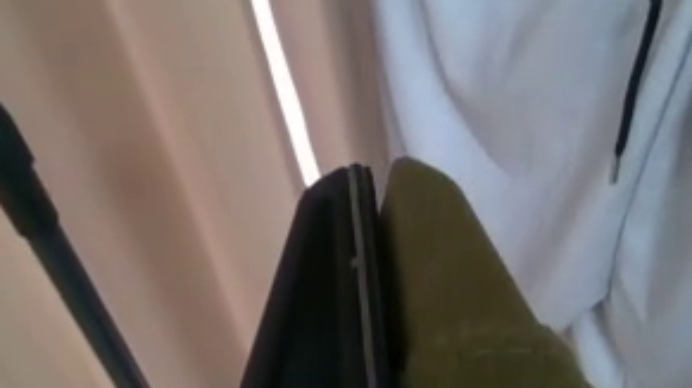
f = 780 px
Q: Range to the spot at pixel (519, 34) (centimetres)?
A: Around 47.7 centimetres
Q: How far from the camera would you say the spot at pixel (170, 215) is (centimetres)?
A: Around 77.6 centimetres
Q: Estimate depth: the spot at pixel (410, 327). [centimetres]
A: Around 10.0 centimetres
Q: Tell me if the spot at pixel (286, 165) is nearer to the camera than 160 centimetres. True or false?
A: True
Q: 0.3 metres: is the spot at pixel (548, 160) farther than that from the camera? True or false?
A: True
